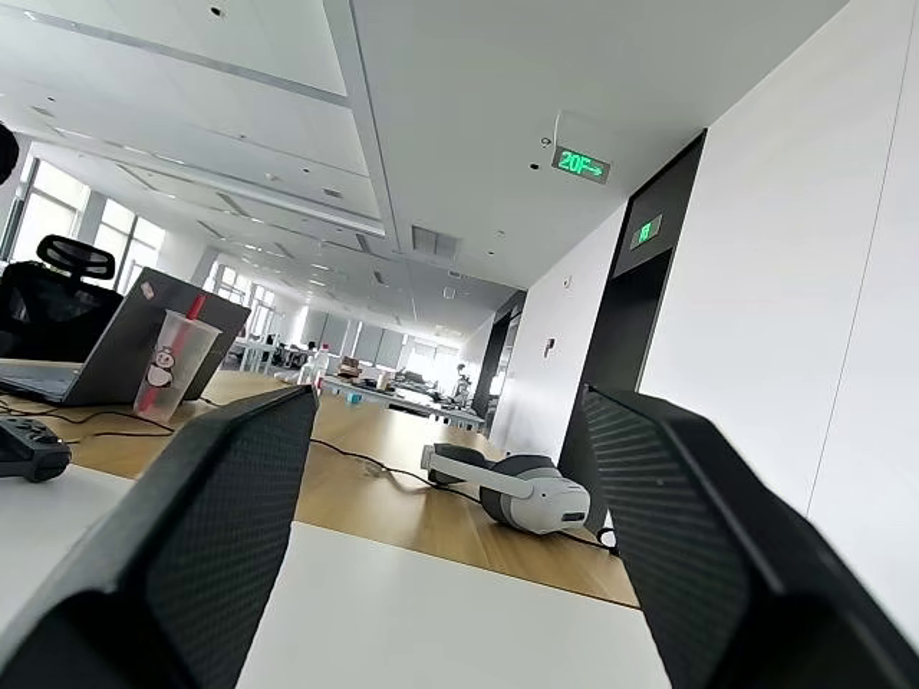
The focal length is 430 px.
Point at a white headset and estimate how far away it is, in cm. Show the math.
Location: (516, 497)
Edges: (500, 523), (508, 456)
Size in pixels = sqrt((508 - 500)^2 + (523 - 456)^2) = 67 px
Real size: about 9.7 cm
Distance from the camera = focal length * real size / size in pixels = 430 * 9.7 / 67 = 62.3 cm
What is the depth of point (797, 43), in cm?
168.9
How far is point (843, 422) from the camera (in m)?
1.13
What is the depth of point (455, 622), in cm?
34.5
